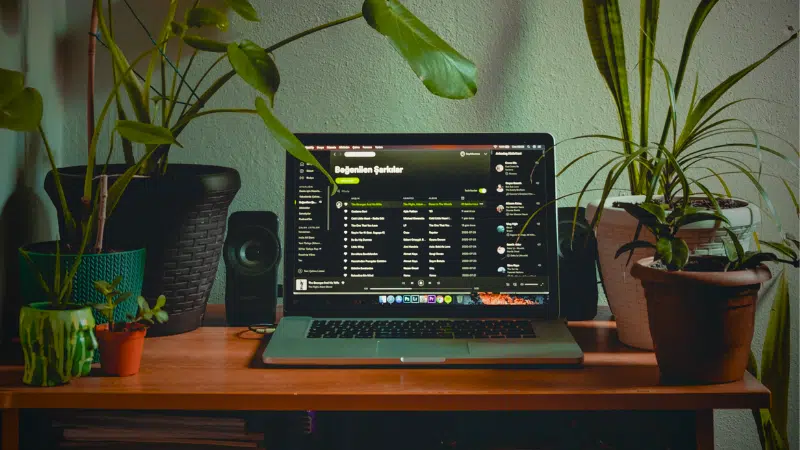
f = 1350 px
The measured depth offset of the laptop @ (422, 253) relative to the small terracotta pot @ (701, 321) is 0.8 feet.
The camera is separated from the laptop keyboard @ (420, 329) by 5.6 feet.
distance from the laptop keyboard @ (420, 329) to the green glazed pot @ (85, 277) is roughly 1.4 feet
